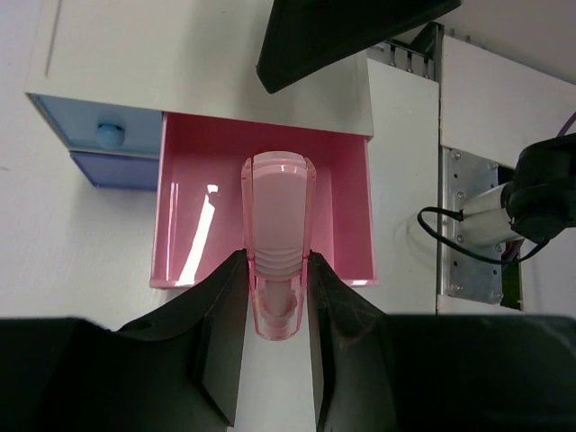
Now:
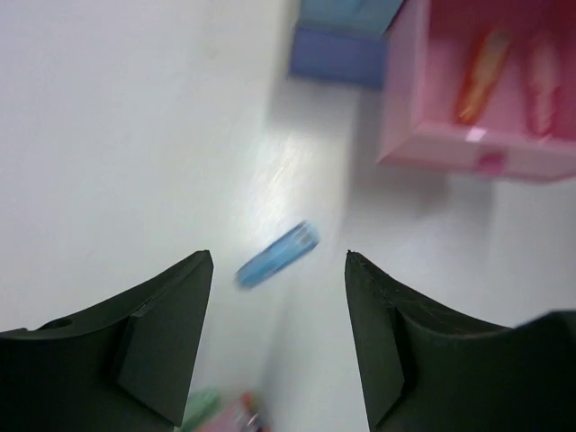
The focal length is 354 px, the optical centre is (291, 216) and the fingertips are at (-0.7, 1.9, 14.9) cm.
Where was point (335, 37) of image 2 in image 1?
[118, 160]
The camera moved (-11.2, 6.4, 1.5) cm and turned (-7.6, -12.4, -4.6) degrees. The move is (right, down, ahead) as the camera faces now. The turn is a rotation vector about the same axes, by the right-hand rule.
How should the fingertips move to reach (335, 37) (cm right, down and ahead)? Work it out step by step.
In image 1: (118, 160)
Lens distortion: small
With the camera's turn undone = (118, 160) rotated by (7.6, 12.4, 4.6) degrees = (208, 106)
Disparity in x = 208 − 335 = -127 px
Pixels from centre = 208 − 291 = -83 px
Depth = (focal length × move right − pixels from centre × move ahead) ÷ disparity = (354 × (-11.2) − (-83) × 1.5) ÷ (-127) = (-3964.8 − (-124.5)) ÷ (-127) = -3840.3 ÷ (-127) = 30.2 cm
Right of the camera = (x − centre x) × depth ÷ focal length = (335 − 291) × 30.2 ÷ 354 = 3.8 cm
Down from the camera = (y − centre y) × depth ÷ focal length = (37 − 216) × 30.2 ÷ 354 = -15.3 cm
From the fingertips = (right, down, depth) − fingertips = (3.8, -15.3, 30.2) − (-0.7, 1.9, 14.9) = (4.5, -17.2, 15.3) cm
Would the fingertips close on that exact spot? no
